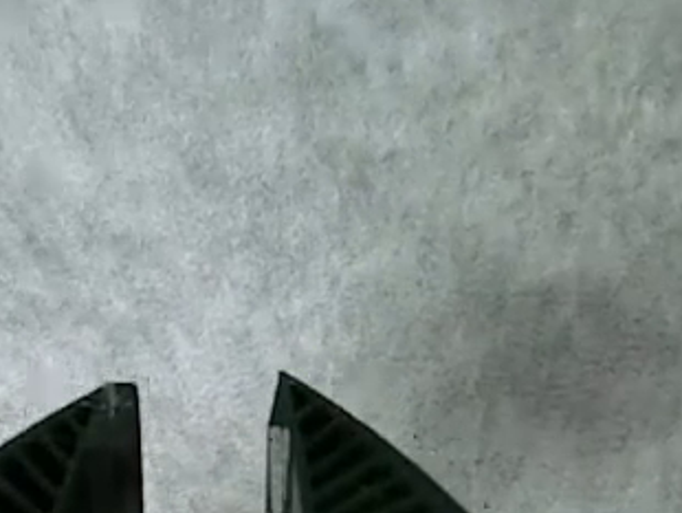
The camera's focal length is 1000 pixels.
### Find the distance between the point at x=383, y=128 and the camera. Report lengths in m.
The camera is 0.203 m from the point at x=383, y=128.

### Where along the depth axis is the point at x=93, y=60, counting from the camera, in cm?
Somewhere near 18.9 cm.

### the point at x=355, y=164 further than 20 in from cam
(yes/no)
no

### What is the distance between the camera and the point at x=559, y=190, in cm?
The depth is 21.4 cm.

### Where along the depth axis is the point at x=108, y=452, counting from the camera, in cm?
It's 12.0 cm away.

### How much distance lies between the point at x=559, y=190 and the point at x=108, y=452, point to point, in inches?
Somewhere around 4.9 in.

